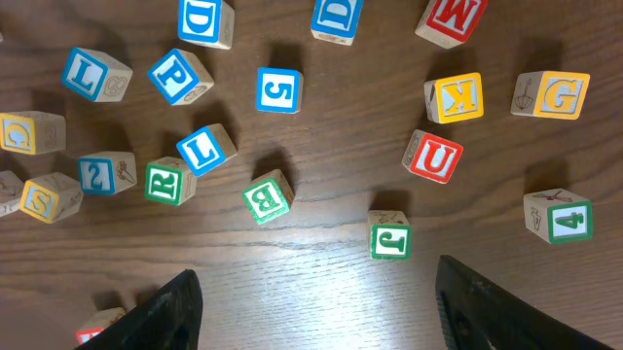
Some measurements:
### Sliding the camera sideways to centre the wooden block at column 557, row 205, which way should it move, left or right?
Right

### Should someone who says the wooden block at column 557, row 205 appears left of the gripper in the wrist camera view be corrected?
Yes

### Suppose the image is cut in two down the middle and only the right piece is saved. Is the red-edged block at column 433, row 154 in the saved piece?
Yes

